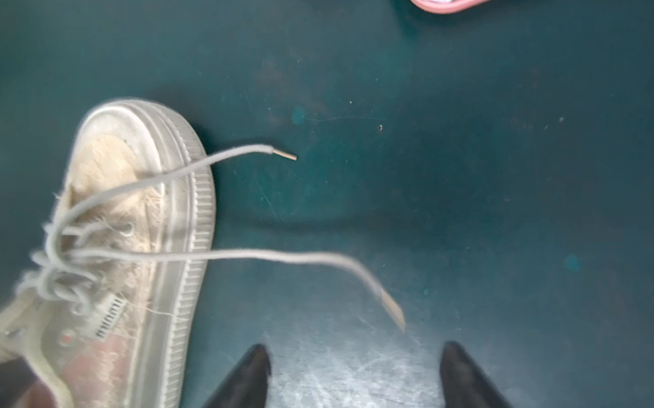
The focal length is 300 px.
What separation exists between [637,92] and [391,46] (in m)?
0.17

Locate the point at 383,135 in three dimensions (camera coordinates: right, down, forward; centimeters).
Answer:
(4.3, -4.8, 22.1)

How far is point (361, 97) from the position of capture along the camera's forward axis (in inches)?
8.99

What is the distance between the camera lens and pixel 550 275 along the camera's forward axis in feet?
0.61

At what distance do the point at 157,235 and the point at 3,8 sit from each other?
0.34m

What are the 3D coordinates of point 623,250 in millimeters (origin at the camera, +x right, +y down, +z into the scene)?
(187, 27, 177)

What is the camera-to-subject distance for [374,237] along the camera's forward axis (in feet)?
0.71

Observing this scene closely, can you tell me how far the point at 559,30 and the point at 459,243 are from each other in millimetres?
159

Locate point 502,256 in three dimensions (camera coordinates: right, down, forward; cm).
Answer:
(11.8, 3.3, 19.4)

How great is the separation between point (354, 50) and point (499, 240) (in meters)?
0.17

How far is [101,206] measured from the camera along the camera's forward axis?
214 mm

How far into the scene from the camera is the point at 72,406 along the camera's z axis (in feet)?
0.62

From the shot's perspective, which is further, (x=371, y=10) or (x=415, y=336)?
(x=371, y=10)

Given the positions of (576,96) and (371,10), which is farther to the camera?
(371,10)

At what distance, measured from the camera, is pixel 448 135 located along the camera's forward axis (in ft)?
0.69

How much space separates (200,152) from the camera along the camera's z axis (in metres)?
0.23

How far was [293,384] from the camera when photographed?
21.9cm

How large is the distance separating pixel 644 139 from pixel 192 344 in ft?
1.14

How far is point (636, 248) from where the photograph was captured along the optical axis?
17.5cm

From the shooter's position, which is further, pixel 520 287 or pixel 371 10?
pixel 371 10

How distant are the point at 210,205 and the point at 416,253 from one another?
0.16m
